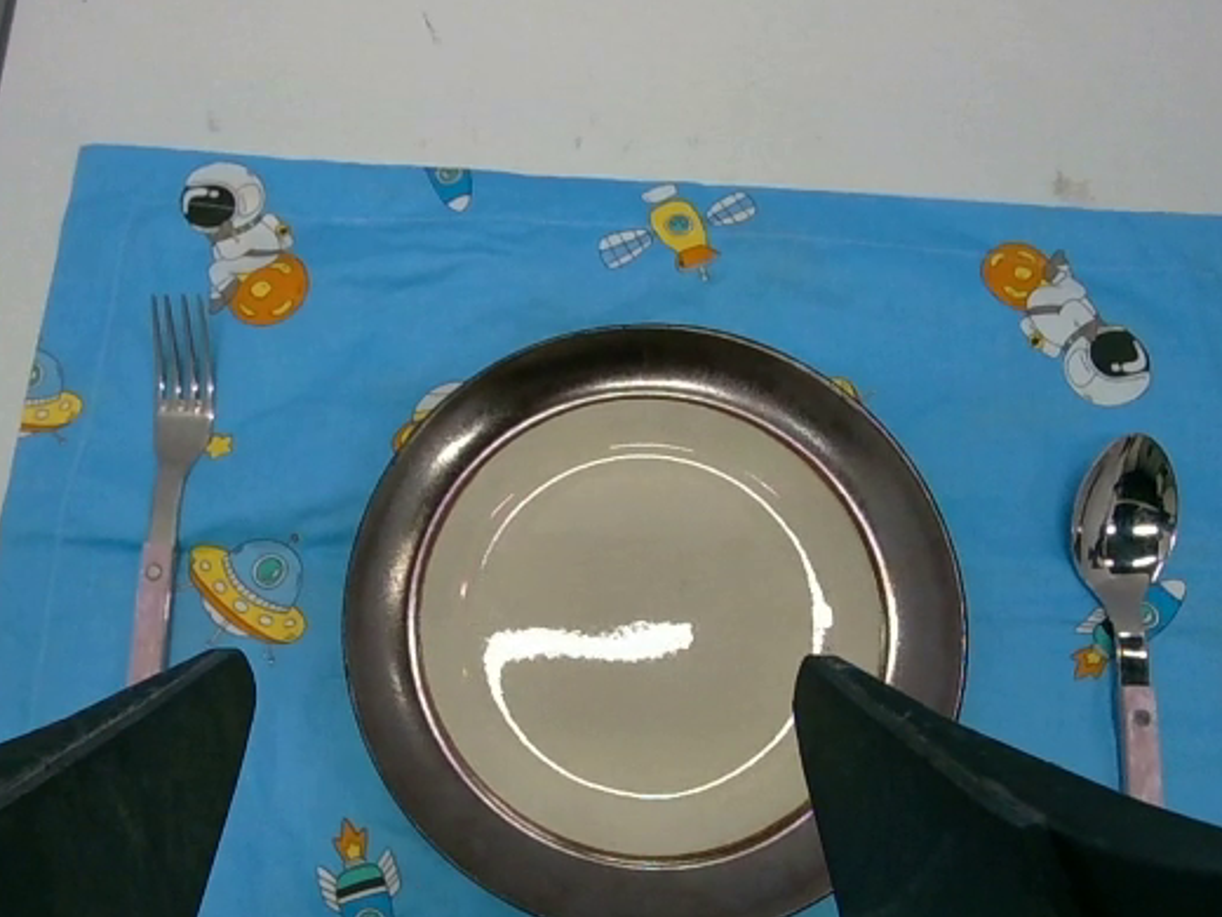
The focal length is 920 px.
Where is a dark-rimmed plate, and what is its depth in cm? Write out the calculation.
Location: (381, 624)
Edge pixels: (463, 874), (822, 379)
Apparent span = √((822 − 463)² + (874 − 379)²) = 611 px
True span ≈ 22.0 cm
Depth = focal length × true span / apparent span = 920 × 22.0 / 611 = 33.1 cm
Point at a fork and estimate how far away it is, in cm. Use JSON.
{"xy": [163, 539], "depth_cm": 36.1}
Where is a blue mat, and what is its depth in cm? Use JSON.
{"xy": [522, 248], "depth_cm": 38.7}
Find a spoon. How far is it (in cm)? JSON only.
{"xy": [1124, 577], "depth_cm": 34.9}
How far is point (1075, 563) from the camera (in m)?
0.357
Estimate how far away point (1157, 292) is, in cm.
38.4
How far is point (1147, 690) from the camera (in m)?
0.345
